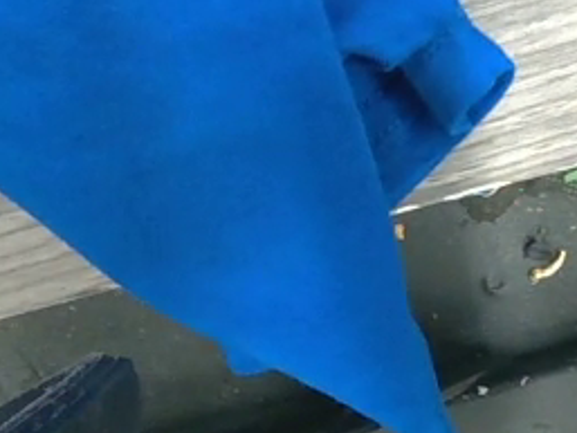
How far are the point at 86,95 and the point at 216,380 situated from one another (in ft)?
0.29

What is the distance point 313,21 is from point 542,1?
0.210 ft

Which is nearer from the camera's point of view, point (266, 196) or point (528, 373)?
point (266, 196)

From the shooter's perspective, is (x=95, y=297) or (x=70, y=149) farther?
(x=95, y=297)

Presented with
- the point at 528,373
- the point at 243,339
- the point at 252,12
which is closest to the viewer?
the point at 252,12

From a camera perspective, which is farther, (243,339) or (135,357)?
(135,357)

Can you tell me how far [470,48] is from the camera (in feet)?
0.52

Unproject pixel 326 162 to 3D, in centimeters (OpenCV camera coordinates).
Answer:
(0.7, -0.9, 14.8)

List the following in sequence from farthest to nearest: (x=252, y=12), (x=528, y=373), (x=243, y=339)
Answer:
1. (x=528, y=373)
2. (x=243, y=339)
3. (x=252, y=12)

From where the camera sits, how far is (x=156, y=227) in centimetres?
15.1

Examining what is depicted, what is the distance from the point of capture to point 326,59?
142mm

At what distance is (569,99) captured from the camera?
0.593 ft

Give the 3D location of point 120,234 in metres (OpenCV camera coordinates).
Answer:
(-0.028, 0.003, 0.152)

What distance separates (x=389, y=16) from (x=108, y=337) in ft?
0.33

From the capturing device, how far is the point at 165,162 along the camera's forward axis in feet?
0.47

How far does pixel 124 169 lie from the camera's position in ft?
0.47

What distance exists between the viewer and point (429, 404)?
0.16 meters

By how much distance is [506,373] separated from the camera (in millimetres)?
192

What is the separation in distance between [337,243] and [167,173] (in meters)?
0.03

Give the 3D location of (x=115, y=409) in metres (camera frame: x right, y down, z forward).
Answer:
(-0.027, 0.030, 0.141)

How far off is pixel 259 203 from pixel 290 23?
3.0 centimetres

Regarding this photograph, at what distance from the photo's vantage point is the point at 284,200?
0.490ft

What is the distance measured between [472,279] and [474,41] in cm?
6.2
